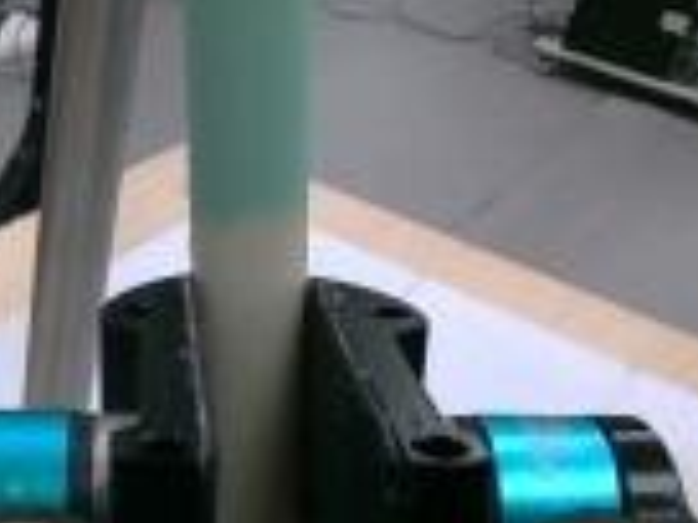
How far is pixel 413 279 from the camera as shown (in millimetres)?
665

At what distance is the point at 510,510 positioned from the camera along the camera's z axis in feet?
0.261

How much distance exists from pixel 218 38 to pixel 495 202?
2.385m

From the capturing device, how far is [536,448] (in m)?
0.083

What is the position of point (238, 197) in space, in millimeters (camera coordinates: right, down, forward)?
(-10, -5, 96)

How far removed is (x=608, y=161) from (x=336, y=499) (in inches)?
110.23

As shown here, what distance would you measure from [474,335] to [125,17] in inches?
16.32

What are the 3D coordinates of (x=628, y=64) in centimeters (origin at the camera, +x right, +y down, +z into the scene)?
(73.5, -53.0, 324.2)

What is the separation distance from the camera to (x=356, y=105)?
279.3cm

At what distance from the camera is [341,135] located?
2.613m

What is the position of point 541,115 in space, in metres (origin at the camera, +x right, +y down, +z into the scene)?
(0.473, -0.370, 3.017)

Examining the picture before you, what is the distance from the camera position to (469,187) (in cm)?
248.6

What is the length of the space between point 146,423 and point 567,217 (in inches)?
95.67

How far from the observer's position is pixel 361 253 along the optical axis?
0.677m

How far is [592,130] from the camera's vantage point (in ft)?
9.820

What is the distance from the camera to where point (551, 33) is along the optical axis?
3675 mm

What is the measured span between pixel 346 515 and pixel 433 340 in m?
0.525
